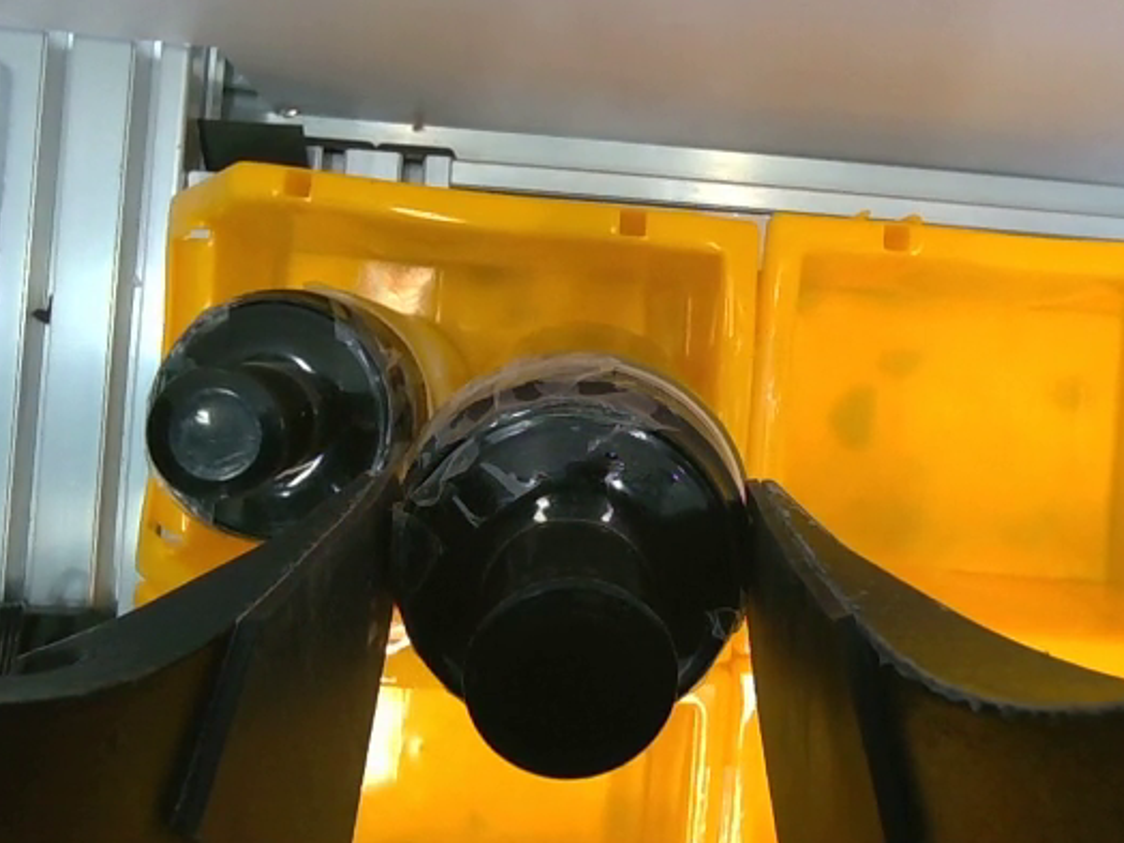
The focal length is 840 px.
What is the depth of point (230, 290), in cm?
25.9
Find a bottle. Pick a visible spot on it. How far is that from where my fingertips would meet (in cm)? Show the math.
Where the fingertips would meet: pixel (570, 503), depth ~ 14.8 cm
Bottle: pixel (560, 584), depth ~ 9.8 cm
Forward = object depth - fingertip depth = 9.8 - 14.8 = -5.0 cm
Right of the fingertips ~ 0.2 cm
Down from the fingertips ~ 0.1 cm
Straight-line distance = sqrt(forward**2 + right**2 + down**2) = sqrt((-5.0)**2 + 0.2**2 + 0.1**2) = 5.0 cm
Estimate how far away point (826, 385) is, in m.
0.301
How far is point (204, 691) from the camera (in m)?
0.074
